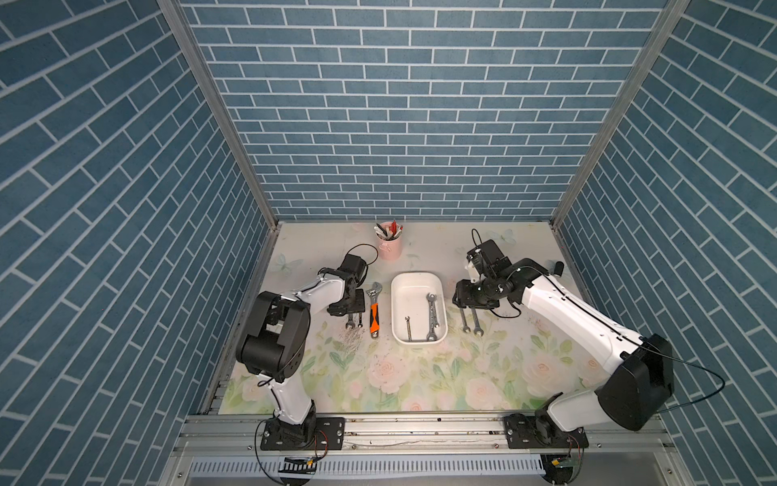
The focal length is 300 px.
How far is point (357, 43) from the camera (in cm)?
77.5
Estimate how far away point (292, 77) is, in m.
0.837
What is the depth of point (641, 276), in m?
0.829
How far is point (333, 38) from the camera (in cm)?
76.6
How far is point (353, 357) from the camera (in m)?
0.879
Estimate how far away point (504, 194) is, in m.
1.167
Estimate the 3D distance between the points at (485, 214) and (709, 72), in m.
0.730
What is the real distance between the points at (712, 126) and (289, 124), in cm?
107.9
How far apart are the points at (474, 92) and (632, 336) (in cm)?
73.8
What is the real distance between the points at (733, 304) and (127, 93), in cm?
129.5
